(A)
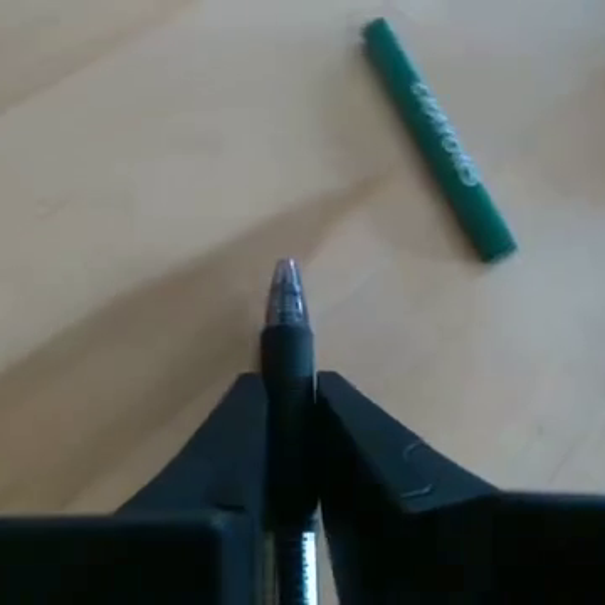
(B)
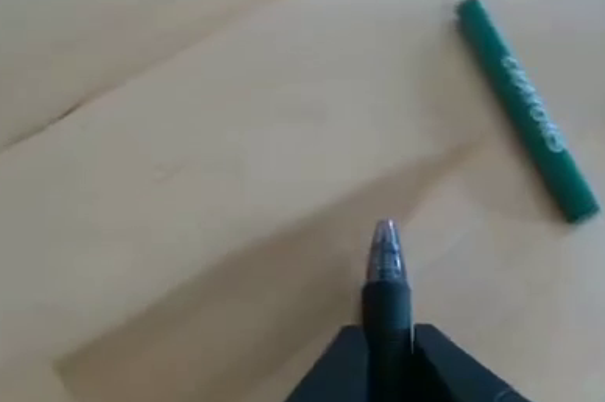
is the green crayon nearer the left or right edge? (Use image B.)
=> Right
